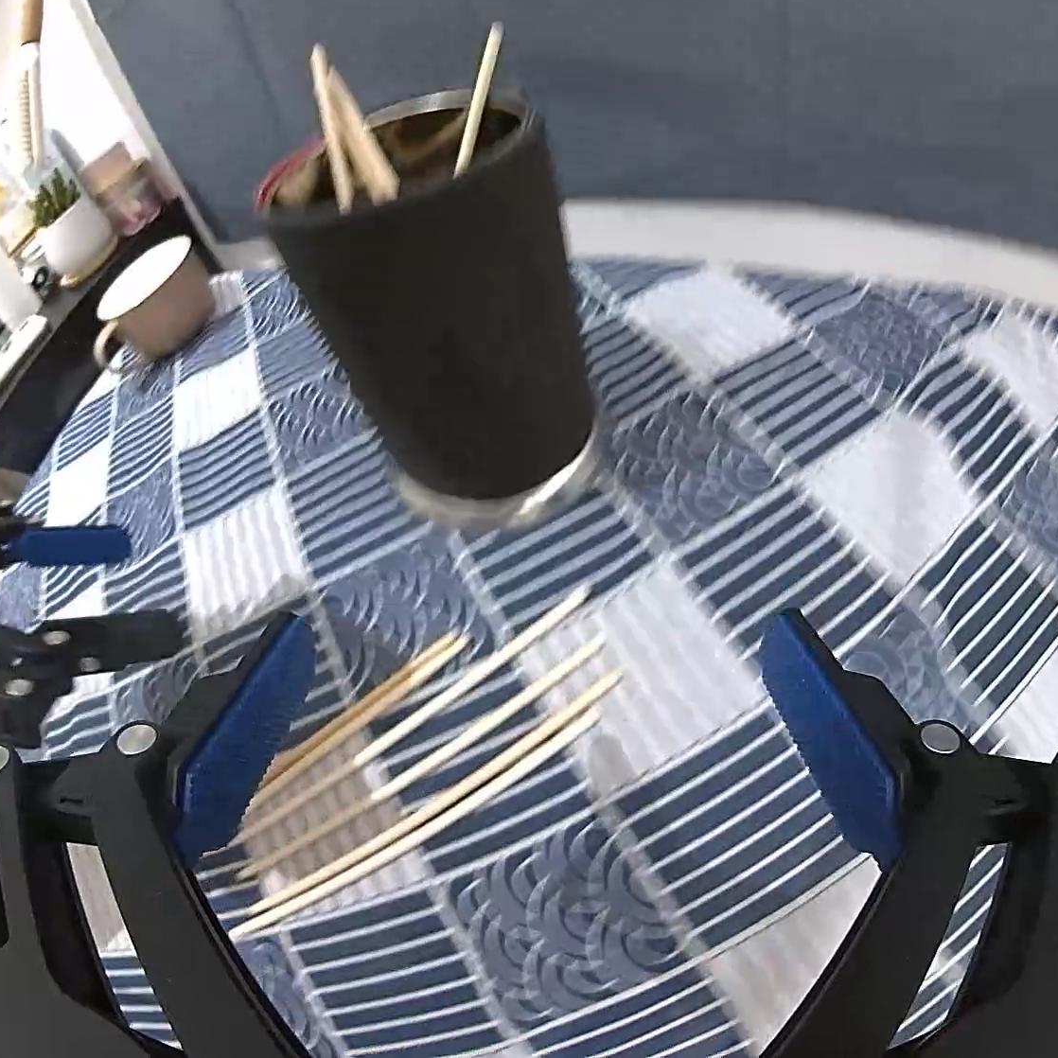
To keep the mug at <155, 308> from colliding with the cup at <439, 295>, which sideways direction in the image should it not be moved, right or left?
Right.
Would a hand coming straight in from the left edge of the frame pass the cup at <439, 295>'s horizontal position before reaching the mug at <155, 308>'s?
No.
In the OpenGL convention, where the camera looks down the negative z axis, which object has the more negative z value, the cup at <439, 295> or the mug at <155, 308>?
The mug.
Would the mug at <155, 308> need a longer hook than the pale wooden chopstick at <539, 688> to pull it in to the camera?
Yes.
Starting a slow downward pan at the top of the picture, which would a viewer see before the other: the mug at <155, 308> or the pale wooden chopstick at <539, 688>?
The mug.
